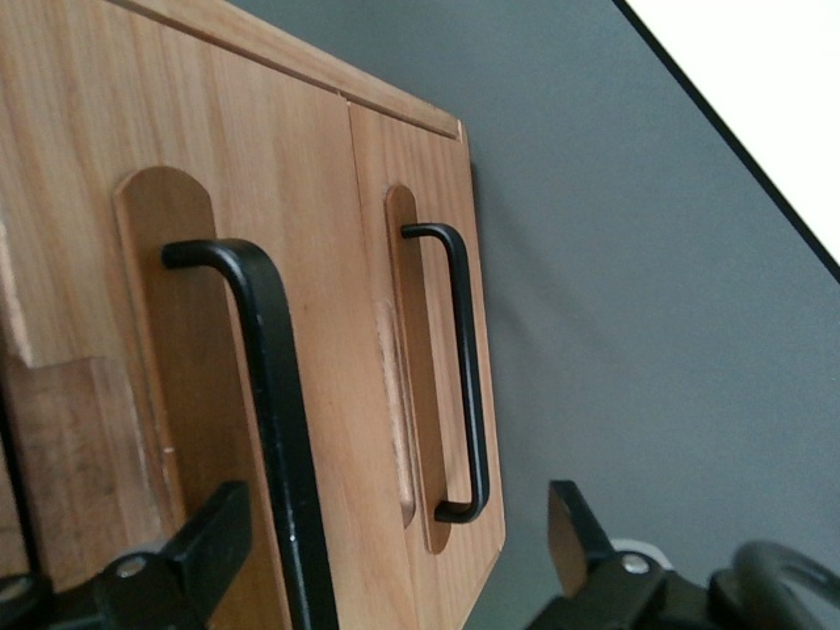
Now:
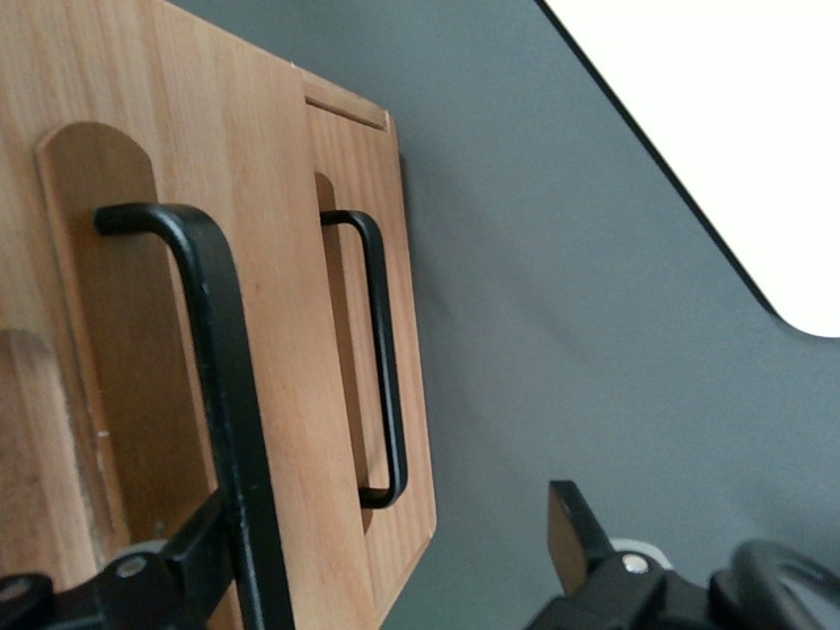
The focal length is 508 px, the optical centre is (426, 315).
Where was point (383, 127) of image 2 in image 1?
[456, 137]
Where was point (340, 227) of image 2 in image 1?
[421, 240]
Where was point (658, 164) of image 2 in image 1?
[748, 168]
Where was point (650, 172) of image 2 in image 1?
[739, 177]
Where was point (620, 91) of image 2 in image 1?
[707, 93]
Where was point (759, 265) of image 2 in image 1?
out of view
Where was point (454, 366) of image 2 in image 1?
[526, 377]
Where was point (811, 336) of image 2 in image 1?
out of view
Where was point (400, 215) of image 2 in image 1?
[472, 225]
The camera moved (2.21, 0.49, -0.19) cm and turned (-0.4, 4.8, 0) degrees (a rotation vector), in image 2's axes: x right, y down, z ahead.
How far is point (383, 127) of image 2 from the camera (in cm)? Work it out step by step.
In image 1: (456, 137)
Lens distortion: small
Corrected for the turn = (456, 137) rotated by (0.4, -4.8, 0) degrees = (413, 133)
Disparity in x = 413 - 383 = 30 px
Pixels from centre = 413 - 426 = -13 px
Depth = (focal length × move right - pixels from centre × move ahead) / disparity = (508 × 2.21 - (-13) × (-0.19)) / 30 = (1122.68 - 2.47) / 30 = 1120.21 / 30 = 37.3 cm
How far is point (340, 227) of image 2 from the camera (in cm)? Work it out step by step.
In image 1: (421, 240)
Lens distortion: small
Corrected for the turn = (421, 240) rotated by (0.4, -4.8, 0) degrees = (378, 236)
Disparity in x = 378 - 340 = 38 px
Pixels from centre = 378 - 426 = -48 px
Depth = (focal length × move right - pixels from centre × move ahead) / disparity = (508 × 2.21 - (-48) × (-0.19)) / 38 = (1122.68 - 9.12) / 38 = 1113.56 / 38 = 29.3 cm
